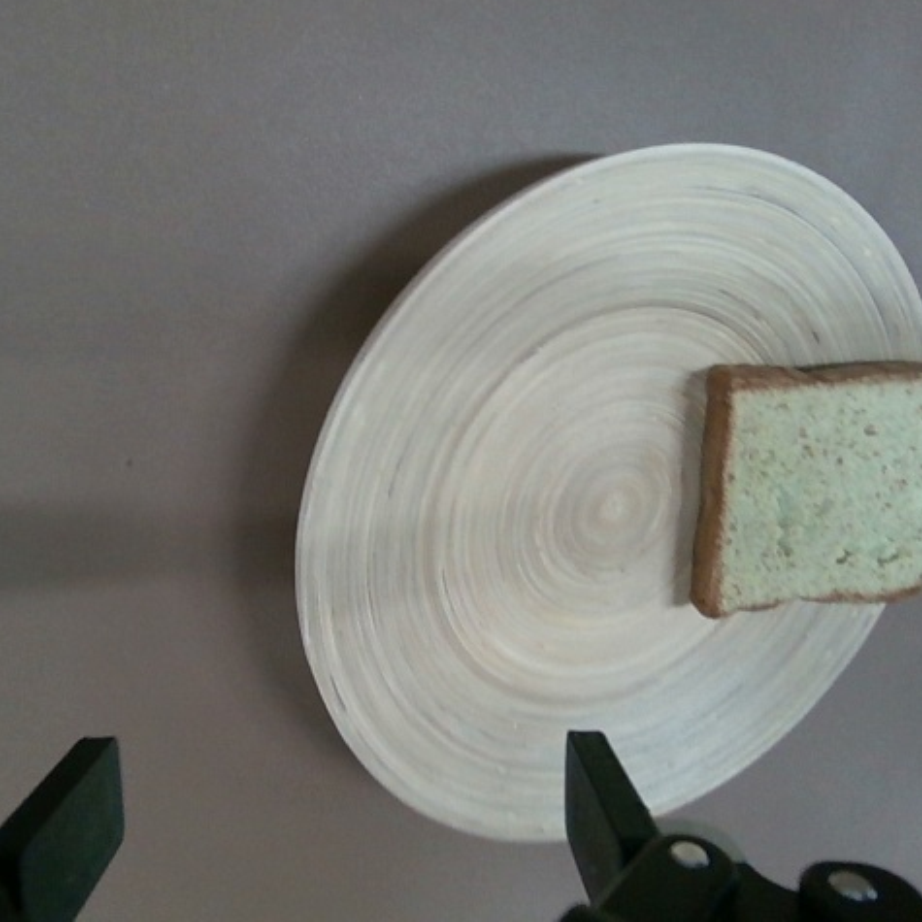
### Does the plate at column 544, row 517 appear on the right-hand side relative to the gripper?
Yes

### left/right distance from the fingertips to the bread at column 845, row 488
Right 20.6cm

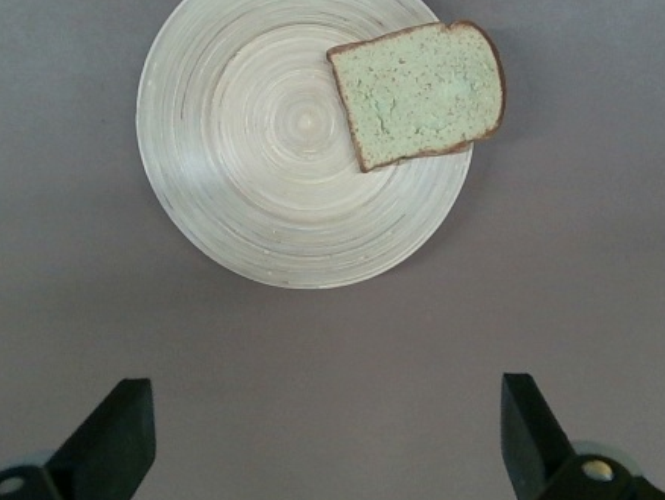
### Does the plate at column 258, row 120 appear on the right-hand side relative to the gripper?
No

### left/right distance from the fingertips to the bread at column 416, row 93
Right 5.1cm

